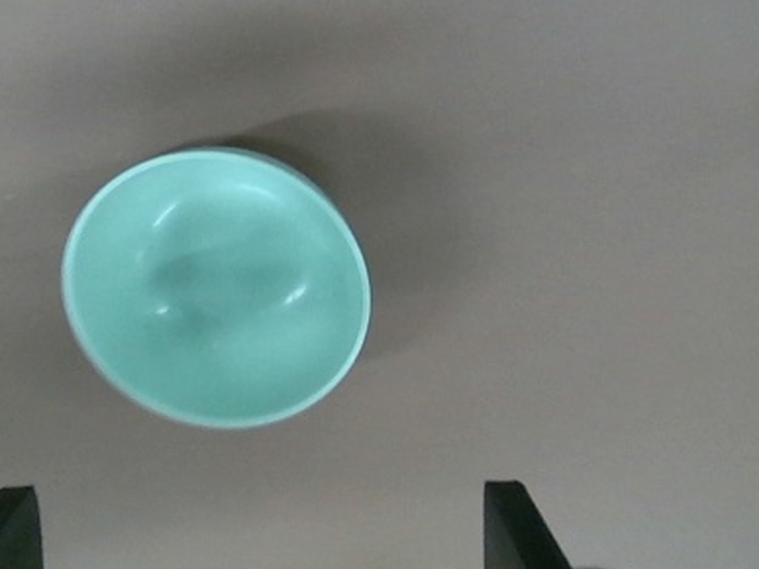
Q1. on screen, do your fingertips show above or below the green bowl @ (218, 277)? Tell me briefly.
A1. The fingertips appear below the green bowl @ (218, 277) in the photo.

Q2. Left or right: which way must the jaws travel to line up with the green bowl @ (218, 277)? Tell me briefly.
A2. Confirmed: left.

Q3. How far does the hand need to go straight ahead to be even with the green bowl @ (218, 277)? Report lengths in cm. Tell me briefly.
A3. Approx. 21.6 cm.

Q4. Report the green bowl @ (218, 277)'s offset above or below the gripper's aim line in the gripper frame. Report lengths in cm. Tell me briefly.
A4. Jog 0.7 cm up.

